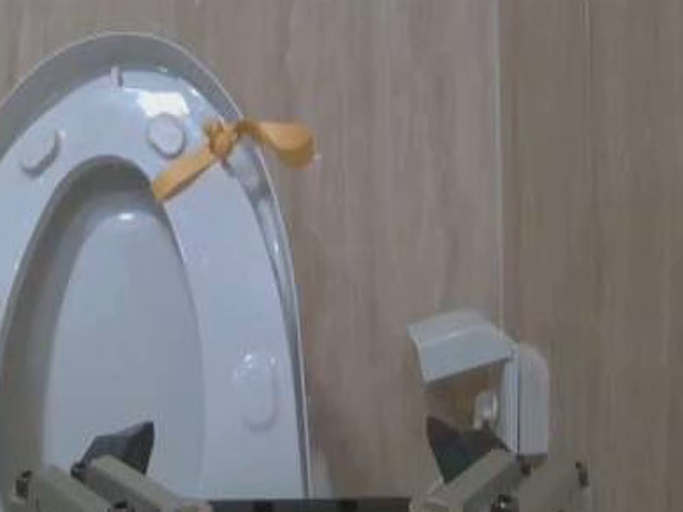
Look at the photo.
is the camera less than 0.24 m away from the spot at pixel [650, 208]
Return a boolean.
false
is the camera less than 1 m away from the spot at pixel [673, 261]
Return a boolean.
true
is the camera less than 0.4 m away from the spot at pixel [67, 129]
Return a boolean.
false
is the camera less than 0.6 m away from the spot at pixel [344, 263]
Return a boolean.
false
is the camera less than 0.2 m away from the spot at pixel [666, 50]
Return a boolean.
false
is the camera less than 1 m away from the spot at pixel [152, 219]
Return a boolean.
true
